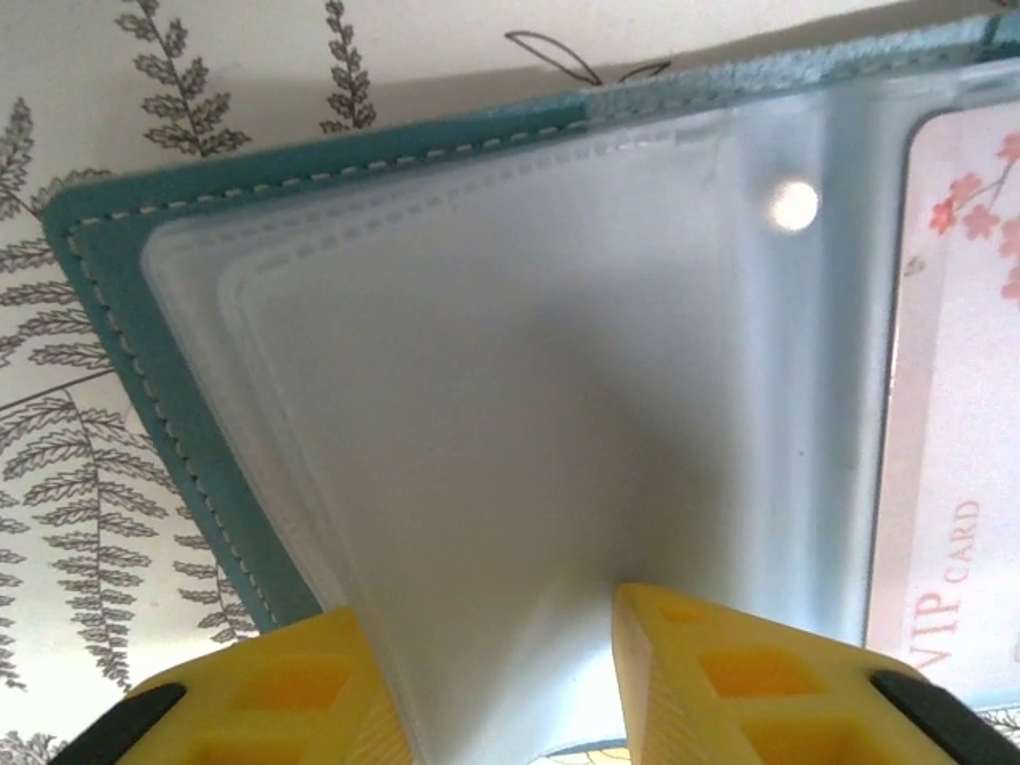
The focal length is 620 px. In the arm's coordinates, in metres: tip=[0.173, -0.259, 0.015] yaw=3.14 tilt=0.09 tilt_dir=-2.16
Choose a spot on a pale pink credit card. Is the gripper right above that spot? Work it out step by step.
Pale pink credit card: at (944, 614)
Going straight down, the gripper lands at: (526, 599)
Gap right in the picture ≈ 0.070 m
Gap up in the picture ≈ -0.009 m
Picture right, in the arm's axes = (cos(yaw), sin(yaw)) = (cos(3.14), sin(3.14)) = (-1.000, 0.002)
Picture up, in the arm's axes = (-sin(yaw), cos(yaw)) = (-0.002, -1.000)
Move = gap right × picture right + gap up × picture up = 0.070 × (-1.000, 0.002) + (-0.009) × (-0.002, -1.000) = (-0.070, 0.009) m
Goal = tip + move = (0.173, -0.259) + (-0.070, 0.009) = (0.103, -0.250) m
Distance to move = √((-0.070)² + 0.009²) = 0.071 m
Lined up (within 0.02 m)? 0.071 ≥ 0.02, so no
